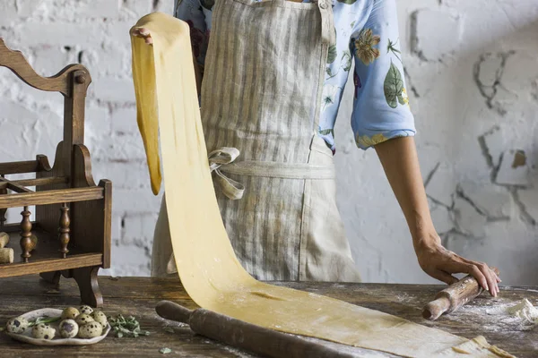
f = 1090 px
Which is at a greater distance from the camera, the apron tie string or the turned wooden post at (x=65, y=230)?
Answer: The apron tie string
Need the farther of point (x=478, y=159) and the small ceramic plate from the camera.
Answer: Point (x=478, y=159)
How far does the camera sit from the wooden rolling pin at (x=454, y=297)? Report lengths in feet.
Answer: 6.8 feet
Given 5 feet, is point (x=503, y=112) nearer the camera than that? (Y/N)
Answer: N
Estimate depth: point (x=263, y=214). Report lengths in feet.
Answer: 7.9 feet
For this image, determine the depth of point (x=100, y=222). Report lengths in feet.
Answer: 6.7 feet
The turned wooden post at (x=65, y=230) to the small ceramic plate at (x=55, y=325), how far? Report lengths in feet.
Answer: 0.6 feet
